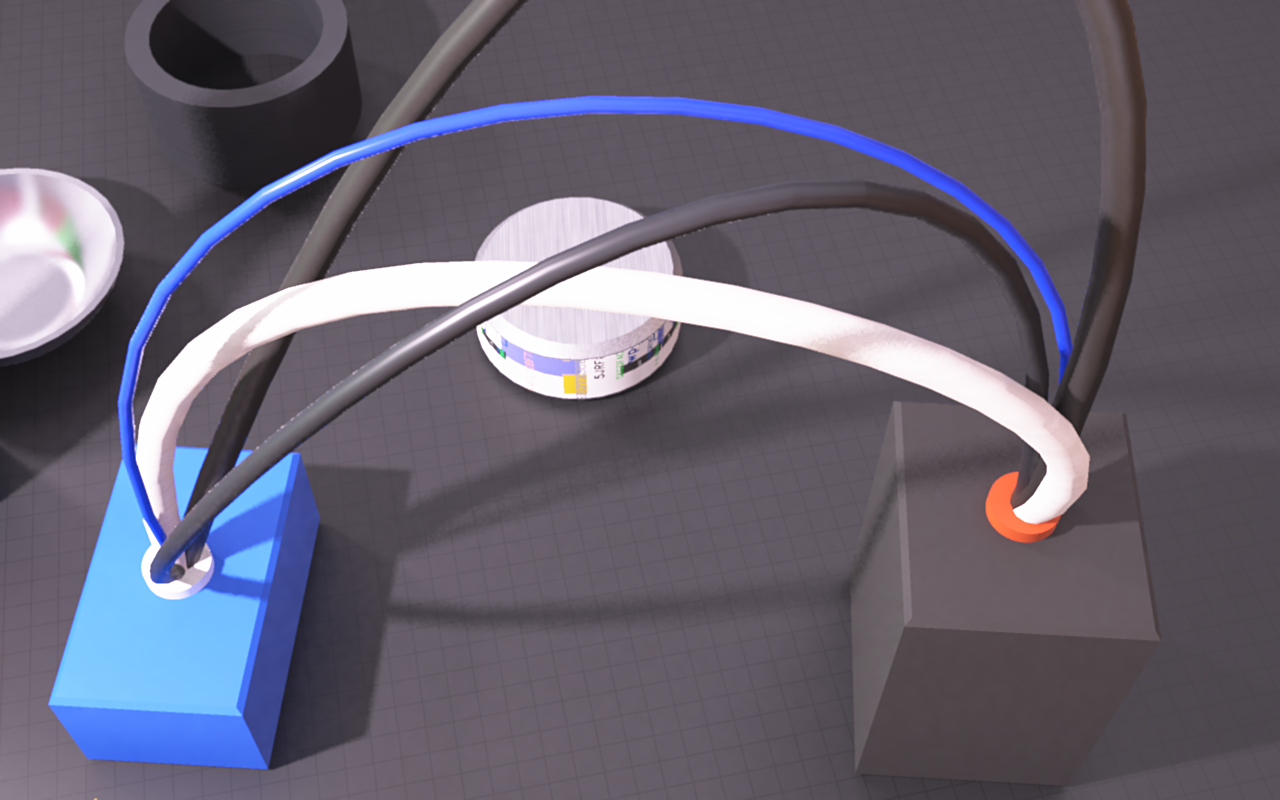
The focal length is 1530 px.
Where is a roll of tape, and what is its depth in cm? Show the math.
Pixel: (252, 117)
Endpoints: (138, 93), (360, 93)
Size in pixels = 360 − 138 = 222 px
True size ≈ 9.6 cm
Distance = focal length × true size ÷ size in pixels = 1530 × 9.6 ÷ 222 = 66.2 cm
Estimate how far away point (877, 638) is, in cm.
49.2
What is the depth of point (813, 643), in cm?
55.9
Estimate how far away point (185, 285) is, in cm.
65.3
